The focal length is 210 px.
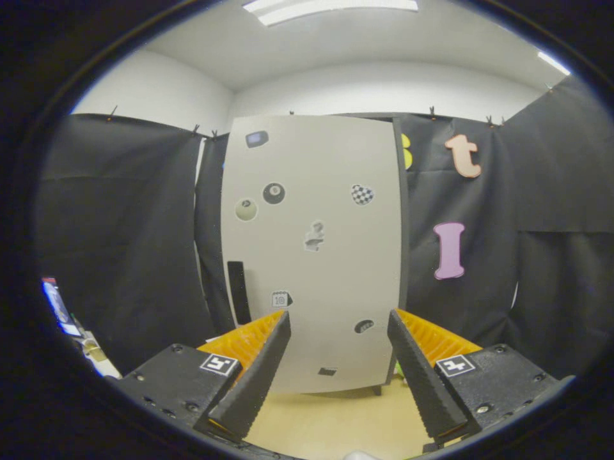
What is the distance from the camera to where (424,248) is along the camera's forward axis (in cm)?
81.7

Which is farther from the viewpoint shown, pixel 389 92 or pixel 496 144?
pixel 389 92

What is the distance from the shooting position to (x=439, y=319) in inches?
30.87

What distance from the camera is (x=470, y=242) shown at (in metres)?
0.727

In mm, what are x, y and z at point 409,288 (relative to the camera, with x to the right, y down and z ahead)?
(467, 316, 839)

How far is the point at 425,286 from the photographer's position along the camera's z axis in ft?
2.671

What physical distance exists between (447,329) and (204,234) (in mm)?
1444

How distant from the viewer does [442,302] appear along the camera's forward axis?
781 mm

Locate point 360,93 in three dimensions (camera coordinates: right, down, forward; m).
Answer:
(0.280, -0.953, 0.945)

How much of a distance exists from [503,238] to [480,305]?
413 mm

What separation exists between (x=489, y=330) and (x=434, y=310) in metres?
0.436

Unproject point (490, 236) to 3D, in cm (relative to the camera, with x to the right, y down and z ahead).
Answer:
(85.1, 3.3, 68.0)

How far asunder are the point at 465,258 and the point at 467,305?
0.297 metres

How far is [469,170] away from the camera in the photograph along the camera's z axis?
0.711 metres

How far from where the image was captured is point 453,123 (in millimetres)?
722

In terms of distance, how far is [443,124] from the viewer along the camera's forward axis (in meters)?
0.750

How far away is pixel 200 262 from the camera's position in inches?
42.21

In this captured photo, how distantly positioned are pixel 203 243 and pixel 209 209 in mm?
222

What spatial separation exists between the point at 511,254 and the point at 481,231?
0.243m
